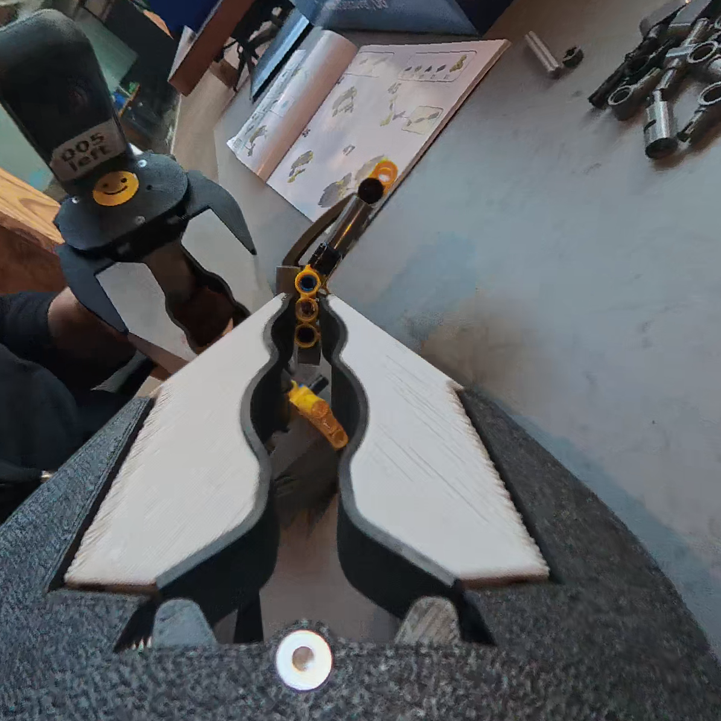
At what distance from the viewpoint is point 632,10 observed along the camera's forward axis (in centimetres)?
19.6

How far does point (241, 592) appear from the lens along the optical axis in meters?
0.074

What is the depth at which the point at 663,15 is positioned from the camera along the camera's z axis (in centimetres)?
17.5

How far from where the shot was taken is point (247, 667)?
5.0cm

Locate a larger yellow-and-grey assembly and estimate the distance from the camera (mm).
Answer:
(306, 325), 141 mm

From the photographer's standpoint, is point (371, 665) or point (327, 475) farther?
point (327, 475)

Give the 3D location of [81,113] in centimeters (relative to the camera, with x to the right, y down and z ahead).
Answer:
(-13.3, -11.6, 21.2)

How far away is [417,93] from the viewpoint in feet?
0.940

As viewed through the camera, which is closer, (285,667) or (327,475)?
(285,667)

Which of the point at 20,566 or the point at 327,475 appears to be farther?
the point at 327,475

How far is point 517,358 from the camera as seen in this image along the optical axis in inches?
6.35

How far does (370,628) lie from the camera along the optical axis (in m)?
0.153

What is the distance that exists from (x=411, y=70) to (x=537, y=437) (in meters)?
0.257

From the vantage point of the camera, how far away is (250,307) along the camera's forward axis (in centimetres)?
22.2

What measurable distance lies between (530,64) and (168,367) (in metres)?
0.214

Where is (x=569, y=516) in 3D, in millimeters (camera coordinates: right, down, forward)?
(30, 23, 77)

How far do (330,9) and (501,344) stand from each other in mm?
389

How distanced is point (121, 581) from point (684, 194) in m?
0.168
